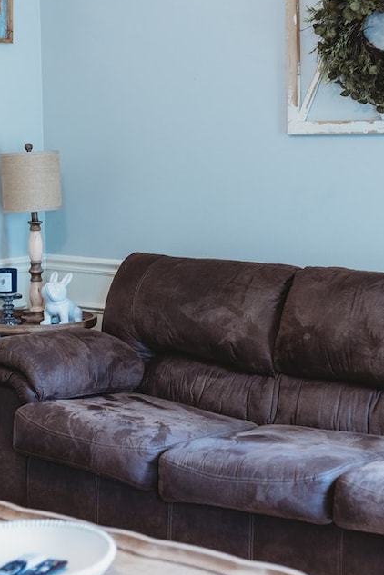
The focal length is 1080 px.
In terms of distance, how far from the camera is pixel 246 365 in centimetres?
372

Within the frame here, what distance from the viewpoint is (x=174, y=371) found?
3939 mm

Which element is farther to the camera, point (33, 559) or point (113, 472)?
point (113, 472)

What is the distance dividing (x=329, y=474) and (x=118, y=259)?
193 centimetres

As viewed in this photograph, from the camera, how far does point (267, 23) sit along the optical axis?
4.04 m

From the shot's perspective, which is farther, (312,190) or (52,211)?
(52,211)

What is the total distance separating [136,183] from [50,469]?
142 centimetres

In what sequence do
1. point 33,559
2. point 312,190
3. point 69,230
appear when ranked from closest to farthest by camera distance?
point 33,559 → point 312,190 → point 69,230

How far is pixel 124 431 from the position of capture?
132 inches

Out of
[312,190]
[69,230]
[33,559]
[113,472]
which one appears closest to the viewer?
[33,559]

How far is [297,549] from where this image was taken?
3.01 m

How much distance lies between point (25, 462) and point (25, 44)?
6.48 ft

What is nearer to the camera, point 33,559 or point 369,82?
point 33,559

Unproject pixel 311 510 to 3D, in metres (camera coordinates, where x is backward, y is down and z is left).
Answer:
(-2.91, 0.60, -0.32)

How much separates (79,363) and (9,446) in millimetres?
371

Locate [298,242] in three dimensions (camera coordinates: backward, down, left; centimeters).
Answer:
(-404, -17, -40)

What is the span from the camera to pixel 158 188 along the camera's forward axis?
4447mm

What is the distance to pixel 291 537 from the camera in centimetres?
302

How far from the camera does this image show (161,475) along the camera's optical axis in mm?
3209

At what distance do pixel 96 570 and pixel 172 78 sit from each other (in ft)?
8.63

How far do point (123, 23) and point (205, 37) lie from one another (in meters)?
0.44

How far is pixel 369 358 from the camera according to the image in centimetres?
339

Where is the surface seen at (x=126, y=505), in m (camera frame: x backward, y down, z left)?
(-3.37, 0.68, 0.20)
